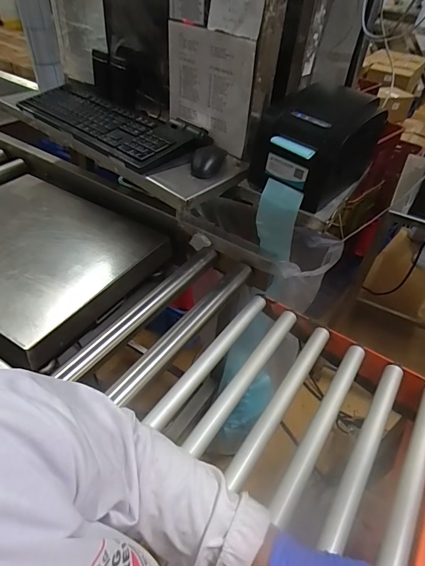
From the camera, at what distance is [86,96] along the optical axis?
882mm

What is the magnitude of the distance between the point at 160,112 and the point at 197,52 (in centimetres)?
31.4

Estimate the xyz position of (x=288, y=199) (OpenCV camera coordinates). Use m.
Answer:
(0.133, -0.146, 0.651)

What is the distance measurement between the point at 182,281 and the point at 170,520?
538 mm

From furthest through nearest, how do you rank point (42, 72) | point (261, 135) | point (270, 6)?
1. point (42, 72)
2. point (261, 135)
3. point (270, 6)

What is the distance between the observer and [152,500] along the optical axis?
0.35 meters

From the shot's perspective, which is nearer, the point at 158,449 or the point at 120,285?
the point at 158,449

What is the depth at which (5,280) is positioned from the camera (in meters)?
0.76

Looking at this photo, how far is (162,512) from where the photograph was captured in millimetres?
349

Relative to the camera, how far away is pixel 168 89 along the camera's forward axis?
83.4 centimetres

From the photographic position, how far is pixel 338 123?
22.92 inches

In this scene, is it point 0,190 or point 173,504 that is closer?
point 173,504

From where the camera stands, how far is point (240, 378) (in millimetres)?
621

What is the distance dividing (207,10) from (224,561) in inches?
30.58

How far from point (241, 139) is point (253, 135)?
0.04 meters

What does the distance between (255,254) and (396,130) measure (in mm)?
1077

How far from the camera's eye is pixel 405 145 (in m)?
2.03

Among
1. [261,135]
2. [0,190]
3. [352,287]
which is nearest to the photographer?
[261,135]

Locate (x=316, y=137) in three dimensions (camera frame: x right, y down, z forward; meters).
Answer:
(0.166, -0.231, 0.591)

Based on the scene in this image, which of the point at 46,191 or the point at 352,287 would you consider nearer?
the point at 46,191

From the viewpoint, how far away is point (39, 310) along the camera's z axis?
70.8cm

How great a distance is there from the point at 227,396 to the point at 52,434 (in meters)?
0.39

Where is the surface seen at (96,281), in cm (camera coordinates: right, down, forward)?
(-24.1, -0.4, 77.0)
